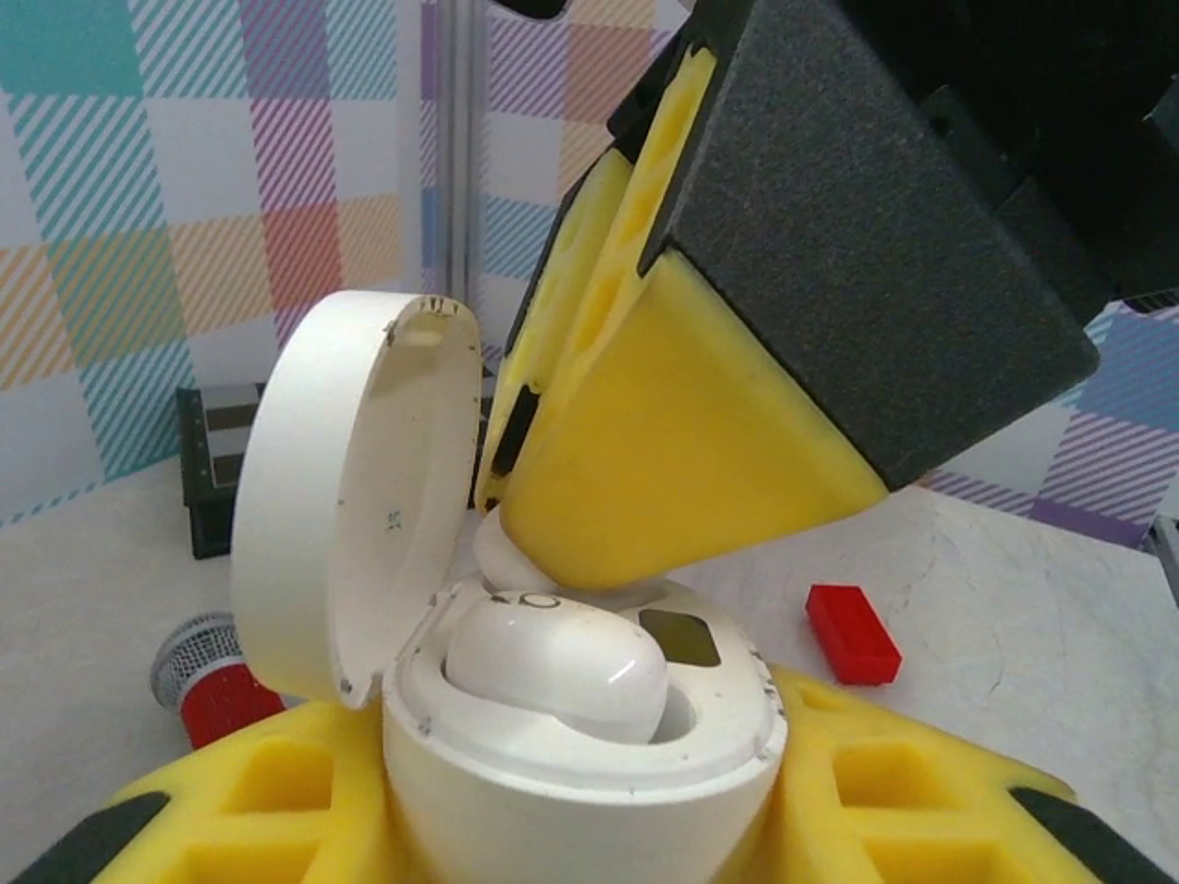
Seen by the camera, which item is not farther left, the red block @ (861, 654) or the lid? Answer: The red block.
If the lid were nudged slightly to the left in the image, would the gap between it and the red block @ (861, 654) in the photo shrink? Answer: No.
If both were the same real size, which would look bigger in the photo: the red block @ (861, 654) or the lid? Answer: The lid.
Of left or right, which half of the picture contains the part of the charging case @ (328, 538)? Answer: Left.
